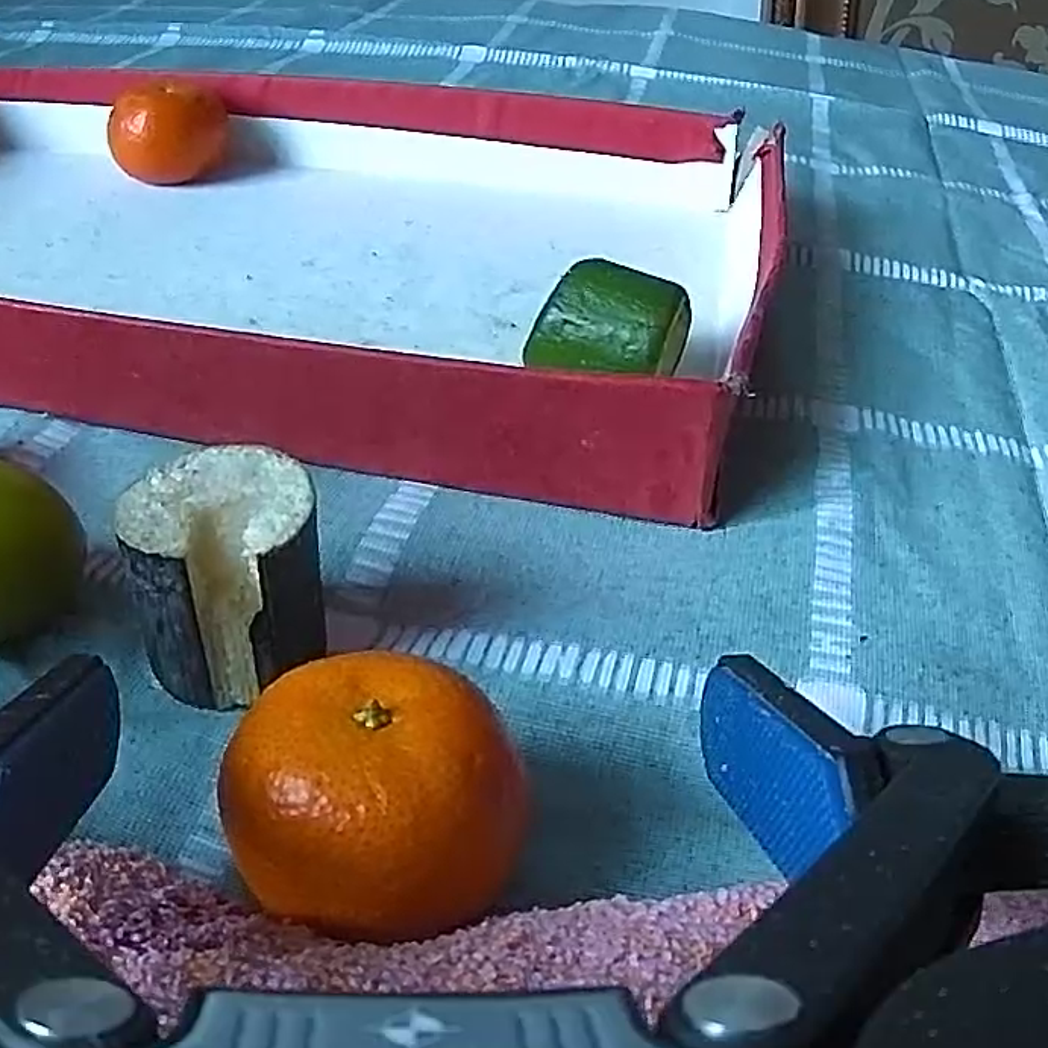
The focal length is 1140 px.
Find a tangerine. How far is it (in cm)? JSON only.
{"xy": [375, 798], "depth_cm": 13.8}
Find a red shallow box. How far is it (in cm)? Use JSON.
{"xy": [342, 299], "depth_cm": 32.7}
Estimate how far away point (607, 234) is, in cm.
36.4
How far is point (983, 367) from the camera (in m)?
0.296
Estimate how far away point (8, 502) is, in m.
0.197
